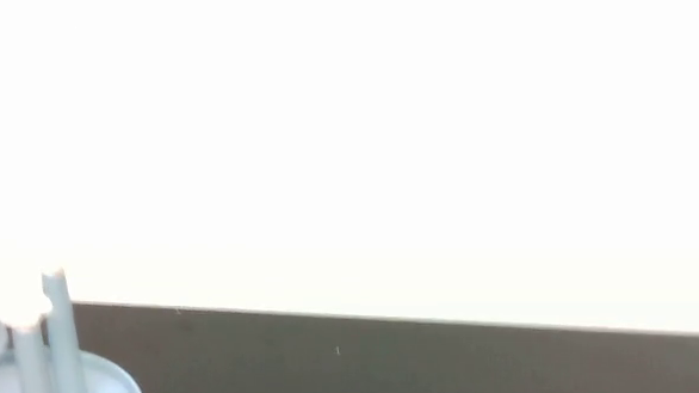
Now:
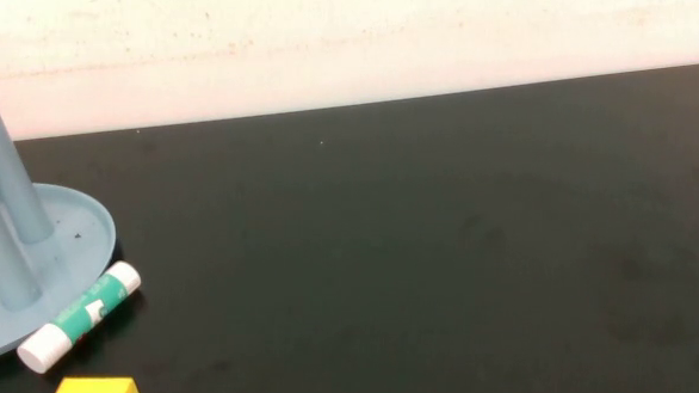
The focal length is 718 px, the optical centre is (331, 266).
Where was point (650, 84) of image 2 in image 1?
[637, 344]
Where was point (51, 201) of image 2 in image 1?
[92, 371]
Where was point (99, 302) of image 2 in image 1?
out of view
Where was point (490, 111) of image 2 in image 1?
[492, 346]
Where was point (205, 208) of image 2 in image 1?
out of view
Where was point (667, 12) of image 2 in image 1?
[657, 285]
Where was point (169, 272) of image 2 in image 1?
out of view
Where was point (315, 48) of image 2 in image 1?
[346, 266]
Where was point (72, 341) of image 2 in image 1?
out of view
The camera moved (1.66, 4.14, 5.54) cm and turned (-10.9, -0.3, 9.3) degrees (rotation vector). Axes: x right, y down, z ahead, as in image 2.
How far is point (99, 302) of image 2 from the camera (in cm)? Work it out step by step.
Match in image 1: out of view, so can't triangulate
Depth: about 36.2 cm
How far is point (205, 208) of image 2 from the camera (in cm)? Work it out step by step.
Match in image 1: out of view, so can't triangulate
Depth: about 43.3 cm
